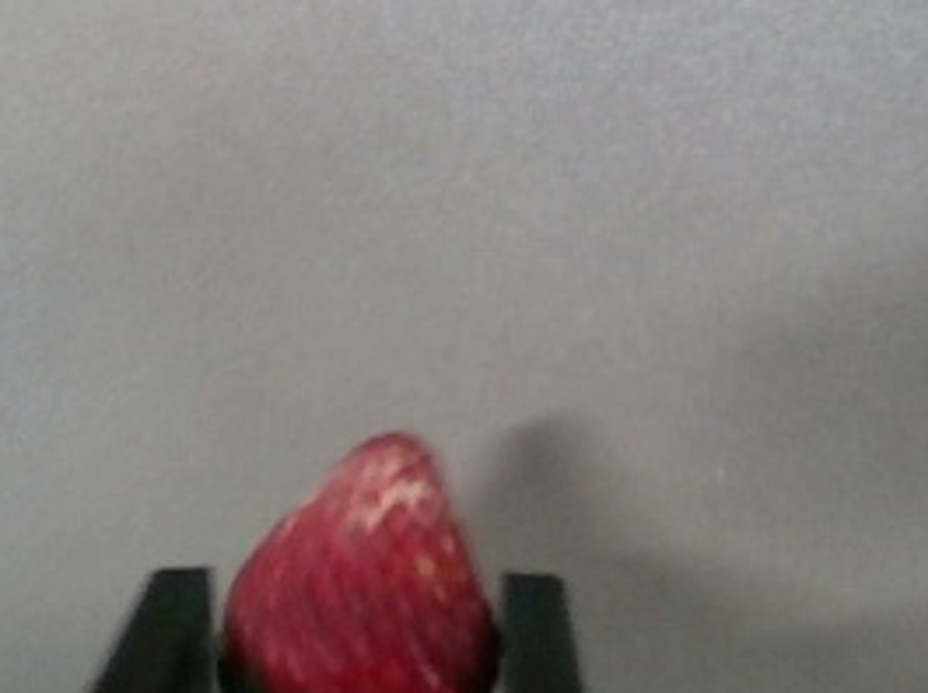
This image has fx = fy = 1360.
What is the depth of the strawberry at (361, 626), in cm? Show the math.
True size ≈ 3.0 cm
Edge pixels: (223, 677), (479, 584)
Apparent size = √((479 - 223)² + (677 - 584)²) = 272 px
Distance = focal length × true size / apparent size = 1360 × 3.0 / 272 = 15.0 cm
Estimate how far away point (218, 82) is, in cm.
19.7
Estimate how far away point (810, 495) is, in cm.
16.3
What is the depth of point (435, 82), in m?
0.18
